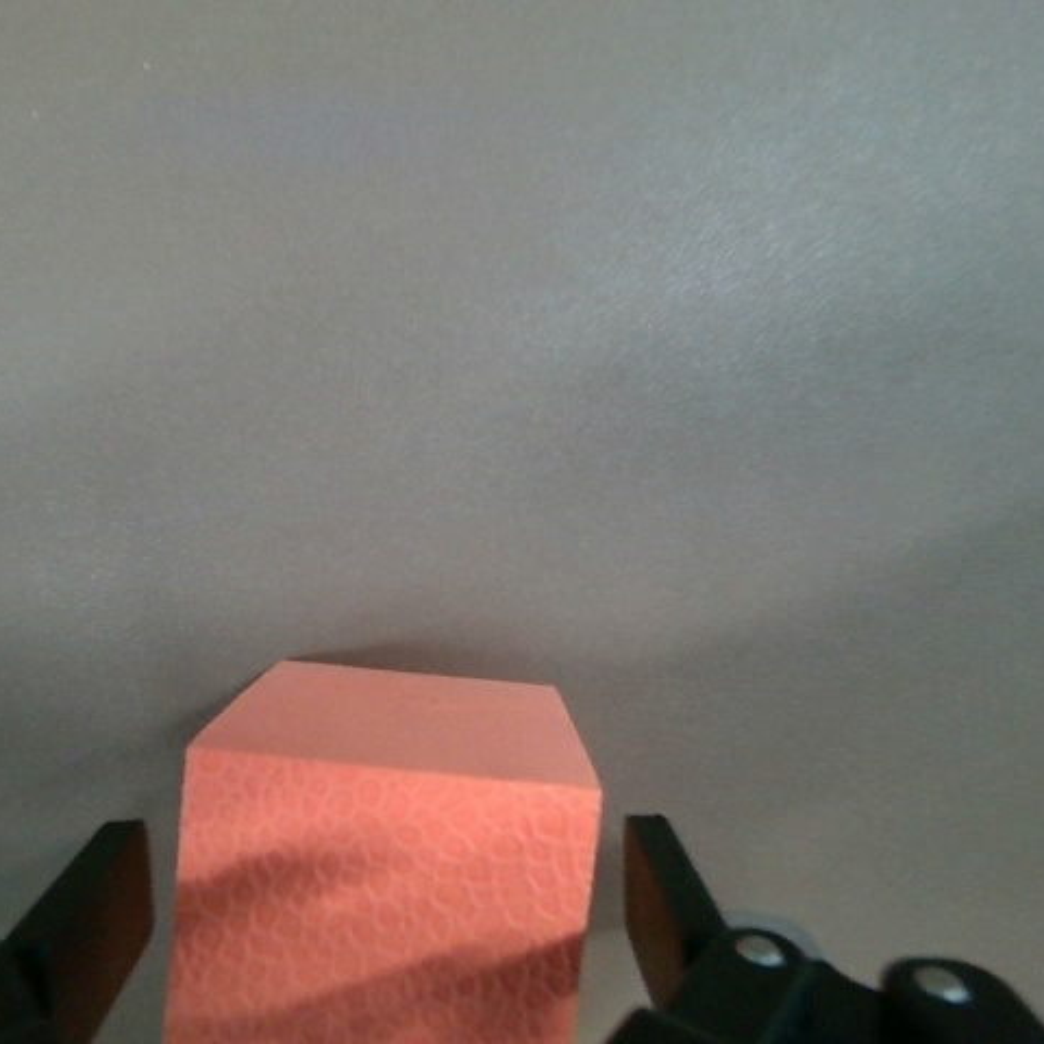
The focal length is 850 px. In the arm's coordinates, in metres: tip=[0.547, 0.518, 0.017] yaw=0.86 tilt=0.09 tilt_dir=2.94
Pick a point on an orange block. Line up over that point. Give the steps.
Orange block: pixel (388, 842)
Going straight down, the gripper lands at: (389, 831)
Gap right in the picture ≈ 0.004 m
Gap up in the picture ≈ 0.017 m
Picture right, in the arm's axes = (cos(yaw), sin(yaw)) = (cos(0.86), sin(0.86)) = (0.652, 0.758)
Picture up, in the arm's axes = (-sin(yaw), cos(yaw)) = (-0.758, 0.652)
Move = gap right × picture right + gap up × picture up = 0.004 × (0.652, 0.758) + 0.017 × (-0.758, 0.652) = (-0.010, 0.014) m
Goal = tip + move = (0.547, 0.518) + (-0.010, 0.014) = (0.537, 0.532) m
Distance to move = √((-0.010)² + 0.014²) = 0.017 m
Lined up already (within 0.02 m)? 0.017 < 0.02, so yes
